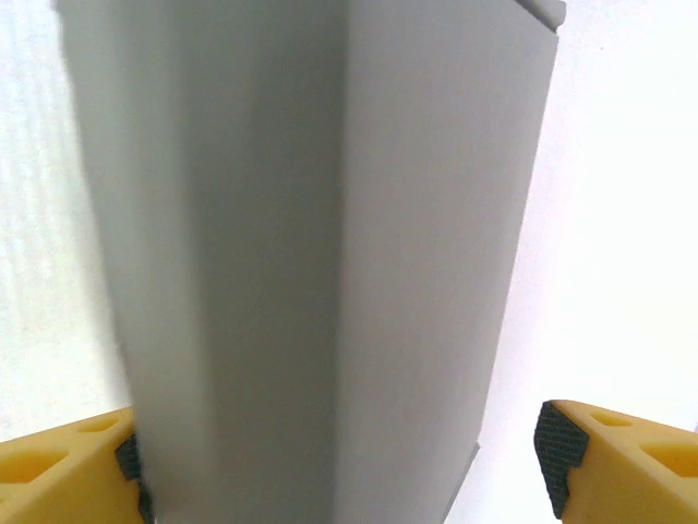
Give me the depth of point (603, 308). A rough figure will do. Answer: From where the picture was taken, point (603, 308) is about 0.26 m away.
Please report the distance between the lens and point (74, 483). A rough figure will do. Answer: Relative to the camera, point (74, 483) sits at a depth of 0.06 m.
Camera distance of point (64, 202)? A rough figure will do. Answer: The range from the camera to point (64, 202) is 0.10 m.
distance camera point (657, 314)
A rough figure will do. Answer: Judging by eye, point (657, 314) is 0.31 m from the camera.
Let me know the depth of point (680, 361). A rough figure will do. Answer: The distance between the lens and point (680, 361) is 0.37 m.
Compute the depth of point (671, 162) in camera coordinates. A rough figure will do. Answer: The distance from the camera to point (671, 162) is 0.24 m.
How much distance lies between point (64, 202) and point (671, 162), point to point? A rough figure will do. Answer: The distance from point (64, 202) to point (671, 162) is 0.29 m.
